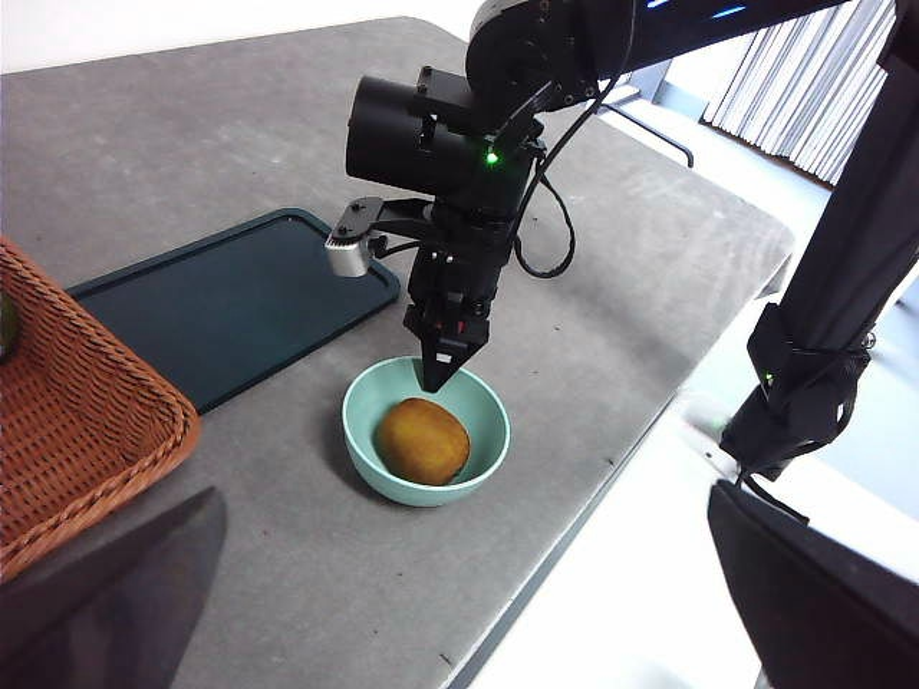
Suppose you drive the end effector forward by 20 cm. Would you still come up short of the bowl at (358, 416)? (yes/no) Yes.
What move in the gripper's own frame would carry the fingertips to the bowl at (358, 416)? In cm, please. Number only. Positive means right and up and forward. [-8.4, -14.7, 32.7]
